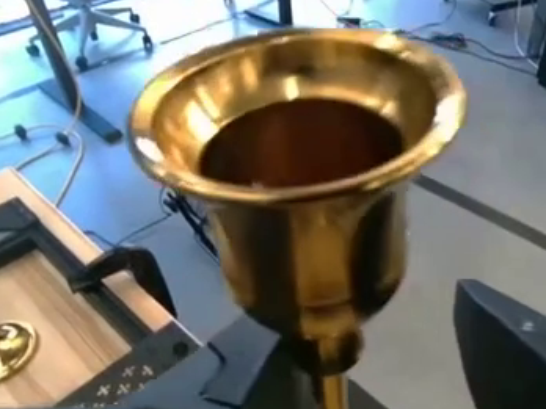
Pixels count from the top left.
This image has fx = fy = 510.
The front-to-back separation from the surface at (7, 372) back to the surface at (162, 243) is 1.36 meters.
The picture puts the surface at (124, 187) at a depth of 2.11 meters.
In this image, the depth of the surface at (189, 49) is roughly 3.07 meters.
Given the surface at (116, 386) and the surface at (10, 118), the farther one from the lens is the surface at (10, 118).
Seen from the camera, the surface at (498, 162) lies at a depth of 1.97 meters.
